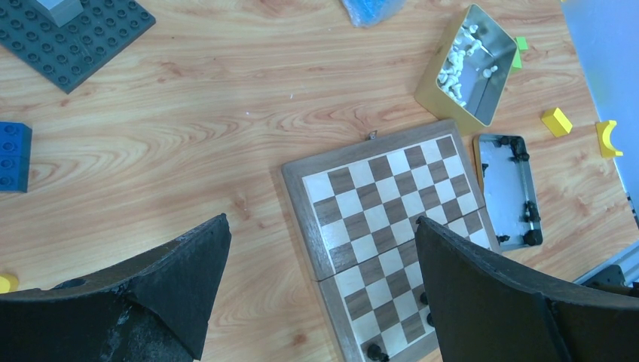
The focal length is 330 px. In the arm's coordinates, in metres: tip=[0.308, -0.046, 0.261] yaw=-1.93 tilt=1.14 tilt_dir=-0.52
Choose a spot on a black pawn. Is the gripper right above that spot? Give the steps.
Black pawn: at (374, 348)
Where the gripper would land: (248, 242)
Error right in the image ≈ 0.152 m
Error up in the image ≈ -0.122 m
Image right, in the arm's axes = (cos(yaw), sin(yaw)) = (cos(-1.93), sin(-1.93)) = (-0.352, -0.936)
Image up, in the arm's axes = (-sin(yaw), cos(yaw)) = (0.936, -0.352)
Move = error right × image right + error up × image up = 0.152 × (-0.352, -0.936) + (-0.122) × (0.936, -0.352) = (-0.168, -0.099) m
Target = tip + move = (0.308, -0.046) + (-0.168, -0.099) = (0.140, -0.145) m
Distance to move = √((-0.168)² + (-0.099)²) = 0.195 m
Lined up (within 0.02 m)? 0.195 ≥ 0.02, so no
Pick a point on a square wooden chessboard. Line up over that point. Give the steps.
Square wooden chessboard: at (362, 188)
Where the gripper would land: (248, 242)
Error right in the image ≈ 0.137 m
Error up in the image ≈ 0.072 m
Image right, in the arm's axes = (cos(yaw), sin(yaw)) = (cos(-1.93), sin(-1.93)) = (-0.352, -0.936)
Image up, in the arm's axes = (-sin(yaw), cos(yaw)) = (0.936, -0.352)
Move = error right × image right + error up × image up = 0.137 × (-0.352, -0.936) + 0.072 × (0.936, -0.352) = (0.019, -0.154) m
Target = tip + move = (0.308, -0.046) + (0.019, -0.154) = (0.327, -0.200) m
Distance to move = √(0.019² + (-0.154)²) = 0.155 m
Lined up before the move (within 0.02 m)? 0.155 ≥ 0.02, so no
